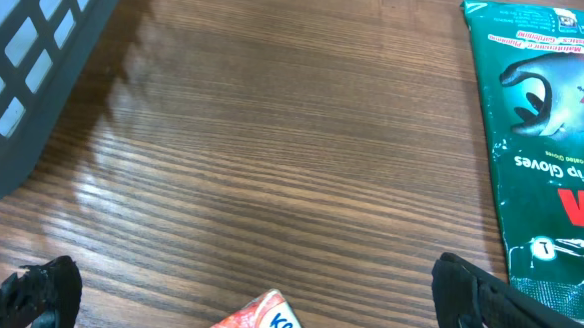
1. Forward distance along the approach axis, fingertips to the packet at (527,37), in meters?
About 0.246 m
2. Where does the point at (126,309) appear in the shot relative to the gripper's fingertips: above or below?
Below
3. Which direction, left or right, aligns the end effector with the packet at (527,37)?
Right
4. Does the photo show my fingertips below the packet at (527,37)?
Yes
